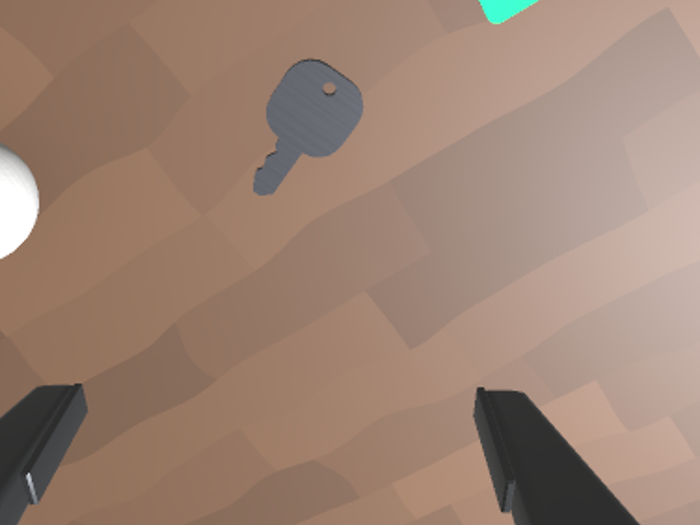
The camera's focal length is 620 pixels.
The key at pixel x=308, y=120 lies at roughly 186 millimetres from the camera.
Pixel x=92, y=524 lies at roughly 276 millimetres from the camera.
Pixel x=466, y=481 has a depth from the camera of 266 millimetres.
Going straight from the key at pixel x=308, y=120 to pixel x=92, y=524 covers 212 millimetres.
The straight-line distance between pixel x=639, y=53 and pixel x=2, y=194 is 187 millimetres.
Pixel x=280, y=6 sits 173 millimetres from the camera.
